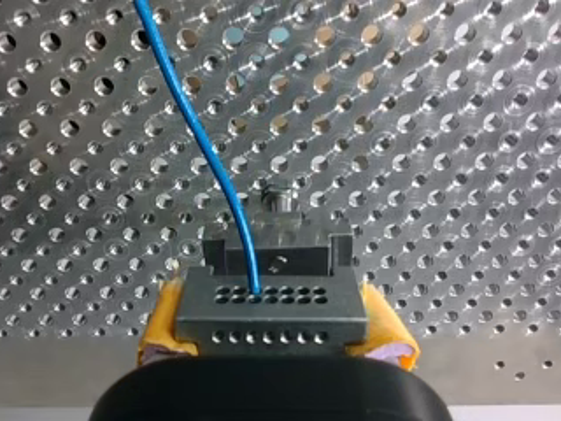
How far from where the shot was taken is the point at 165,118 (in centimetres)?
25.1

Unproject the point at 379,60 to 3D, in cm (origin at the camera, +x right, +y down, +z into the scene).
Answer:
(4.4, -6.7, 24.0)

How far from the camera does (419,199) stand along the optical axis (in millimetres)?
275

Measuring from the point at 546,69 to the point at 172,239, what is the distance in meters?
0.199

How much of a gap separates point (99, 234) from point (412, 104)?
0.176 meters

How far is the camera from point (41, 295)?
30.6cm

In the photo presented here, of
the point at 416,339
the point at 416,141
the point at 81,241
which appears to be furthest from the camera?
the point at 416,339

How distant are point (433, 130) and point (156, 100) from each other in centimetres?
13.2

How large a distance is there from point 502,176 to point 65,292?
9.72 inches

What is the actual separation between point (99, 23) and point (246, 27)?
0.209ft

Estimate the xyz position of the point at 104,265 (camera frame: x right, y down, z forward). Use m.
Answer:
(-0.100, 0.031, 0.296)

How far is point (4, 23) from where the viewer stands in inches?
9.01

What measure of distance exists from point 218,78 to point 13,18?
0.091 metres

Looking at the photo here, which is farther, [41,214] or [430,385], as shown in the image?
[430,385]

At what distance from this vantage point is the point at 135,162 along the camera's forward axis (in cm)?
26.2

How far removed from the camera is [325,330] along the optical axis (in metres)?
0.112

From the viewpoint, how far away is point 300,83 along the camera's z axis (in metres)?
0.244

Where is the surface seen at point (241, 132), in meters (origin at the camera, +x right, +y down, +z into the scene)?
(-0.019, -0.038, 0.256)

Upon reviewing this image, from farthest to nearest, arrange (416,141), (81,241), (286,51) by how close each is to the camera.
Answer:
1. (81,241)
2. (416,141)
3. (286,51)

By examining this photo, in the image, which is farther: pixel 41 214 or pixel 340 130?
pixel 41 214

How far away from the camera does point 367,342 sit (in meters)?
0.113

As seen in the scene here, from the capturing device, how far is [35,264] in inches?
11.52

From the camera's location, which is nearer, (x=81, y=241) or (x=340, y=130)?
(x=340, y=130)
